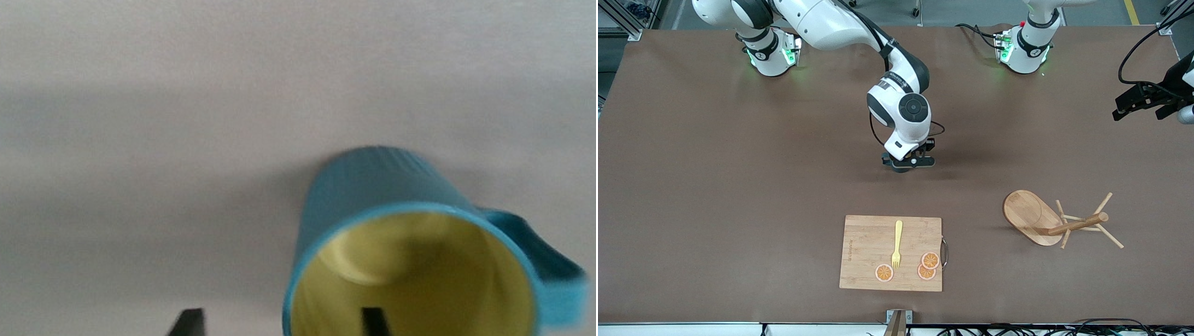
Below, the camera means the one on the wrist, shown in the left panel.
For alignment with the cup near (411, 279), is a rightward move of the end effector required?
yes

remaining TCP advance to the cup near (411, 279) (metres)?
Looks like 0.083 metres.

